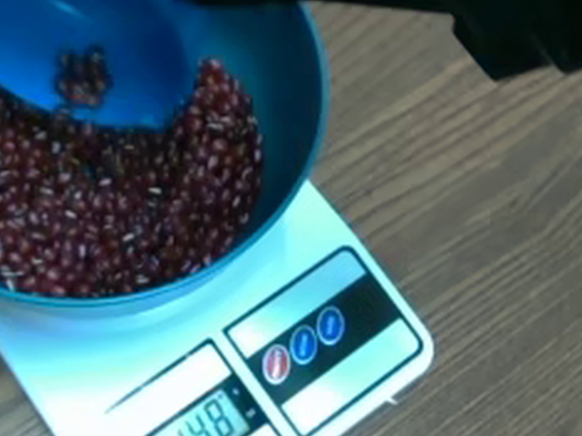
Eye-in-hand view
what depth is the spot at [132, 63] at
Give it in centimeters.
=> around 26.1 cm
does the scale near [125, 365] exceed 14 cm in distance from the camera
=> yes
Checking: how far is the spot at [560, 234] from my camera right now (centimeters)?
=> around 39.6 cm
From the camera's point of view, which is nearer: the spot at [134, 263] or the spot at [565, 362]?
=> the spot at [134, 263]
